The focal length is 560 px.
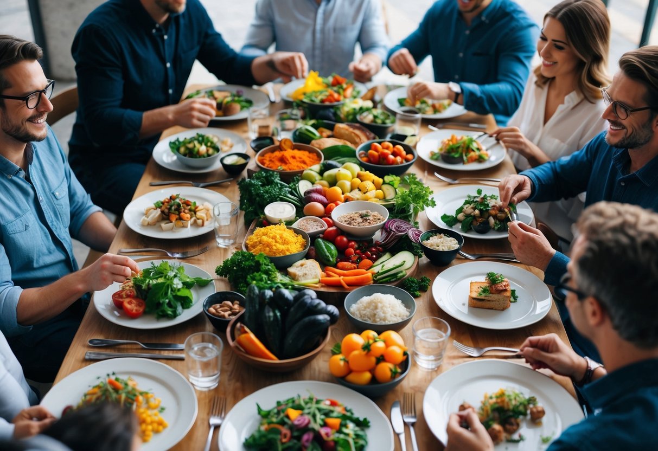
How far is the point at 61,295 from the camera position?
217 cm

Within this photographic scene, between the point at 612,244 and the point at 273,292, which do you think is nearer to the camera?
the point at 612,244

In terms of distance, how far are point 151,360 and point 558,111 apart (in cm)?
269

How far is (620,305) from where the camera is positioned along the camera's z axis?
4.51 ft

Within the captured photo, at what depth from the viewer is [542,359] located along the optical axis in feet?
5.97

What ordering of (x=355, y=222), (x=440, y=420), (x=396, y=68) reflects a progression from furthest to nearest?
(x=396, y=68) → (x=355, y=222) → (x=440, y=420)

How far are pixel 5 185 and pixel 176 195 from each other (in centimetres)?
70

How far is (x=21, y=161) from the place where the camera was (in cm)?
242

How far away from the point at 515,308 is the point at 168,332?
1300 millimetres

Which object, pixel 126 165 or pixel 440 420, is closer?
pixel 440 420

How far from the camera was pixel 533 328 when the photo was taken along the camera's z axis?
206 centimetres

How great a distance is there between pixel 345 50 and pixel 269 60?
3.49ft

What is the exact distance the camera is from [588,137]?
321cm

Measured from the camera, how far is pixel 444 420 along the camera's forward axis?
1.67m

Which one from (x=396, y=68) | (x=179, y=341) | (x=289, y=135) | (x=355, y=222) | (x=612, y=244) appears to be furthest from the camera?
(x=396, y=68)

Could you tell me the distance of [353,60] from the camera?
5.00m

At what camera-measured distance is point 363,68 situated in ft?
13.7

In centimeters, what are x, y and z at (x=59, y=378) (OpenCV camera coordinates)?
(-87, 49, 180)

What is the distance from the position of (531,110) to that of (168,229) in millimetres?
2405

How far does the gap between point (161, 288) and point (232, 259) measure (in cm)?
29

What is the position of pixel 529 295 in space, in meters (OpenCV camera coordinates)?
(0.79, 0.28, 2.21)

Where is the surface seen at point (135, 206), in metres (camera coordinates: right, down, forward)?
(-0.93, -0.09, 2.71)

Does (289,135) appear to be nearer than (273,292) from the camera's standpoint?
No
